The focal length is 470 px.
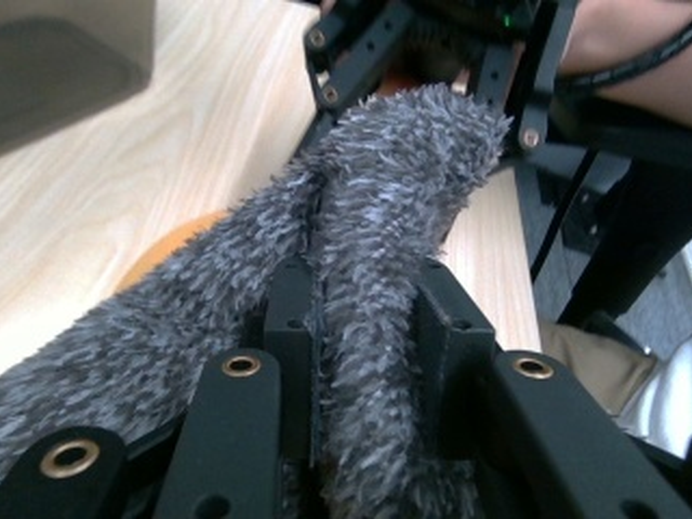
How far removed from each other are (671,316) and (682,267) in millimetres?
218

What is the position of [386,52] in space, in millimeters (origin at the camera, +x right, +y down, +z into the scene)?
(15, -77, 176)

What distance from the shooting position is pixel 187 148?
291mm

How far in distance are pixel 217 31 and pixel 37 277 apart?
0.267 m

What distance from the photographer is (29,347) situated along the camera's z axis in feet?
0.629

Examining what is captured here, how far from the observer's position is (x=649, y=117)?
34.1cm

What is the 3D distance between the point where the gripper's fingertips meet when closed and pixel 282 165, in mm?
204

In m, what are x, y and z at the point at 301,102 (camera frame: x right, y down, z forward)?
(-0.034, -0.117, 0.349)

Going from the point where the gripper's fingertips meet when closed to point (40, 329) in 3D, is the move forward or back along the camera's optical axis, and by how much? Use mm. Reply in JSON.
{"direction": "forward", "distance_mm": 84}

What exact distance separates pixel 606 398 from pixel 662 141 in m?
0.189

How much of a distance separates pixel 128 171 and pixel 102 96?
7.4 cm

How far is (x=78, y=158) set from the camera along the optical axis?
0.864 ft

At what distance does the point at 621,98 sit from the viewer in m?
0.331

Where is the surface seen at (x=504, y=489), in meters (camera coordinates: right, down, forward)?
(0.023, 0.033, 0.068)

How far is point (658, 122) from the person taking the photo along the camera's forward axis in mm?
340

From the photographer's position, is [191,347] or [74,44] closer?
[191,347]

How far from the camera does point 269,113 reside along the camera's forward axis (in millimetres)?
333

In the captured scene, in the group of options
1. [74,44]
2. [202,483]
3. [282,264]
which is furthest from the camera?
[74,44]

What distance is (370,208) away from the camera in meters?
0.093

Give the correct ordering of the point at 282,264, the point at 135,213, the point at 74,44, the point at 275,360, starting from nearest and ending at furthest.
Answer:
the point at 275,360
the point at 282,264
the point at 135,213
the point at 74,44

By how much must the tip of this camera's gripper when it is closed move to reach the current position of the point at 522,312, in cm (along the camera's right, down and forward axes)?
(9.8, 2.3, 16.0)

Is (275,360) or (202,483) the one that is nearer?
(202,483)

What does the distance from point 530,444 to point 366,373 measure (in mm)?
29

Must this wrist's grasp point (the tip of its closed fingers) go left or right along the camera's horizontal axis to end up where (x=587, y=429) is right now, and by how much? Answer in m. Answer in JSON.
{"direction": "right", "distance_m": 0.027}

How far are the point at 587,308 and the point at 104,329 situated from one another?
1.795 ft

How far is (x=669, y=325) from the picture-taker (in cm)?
122.5
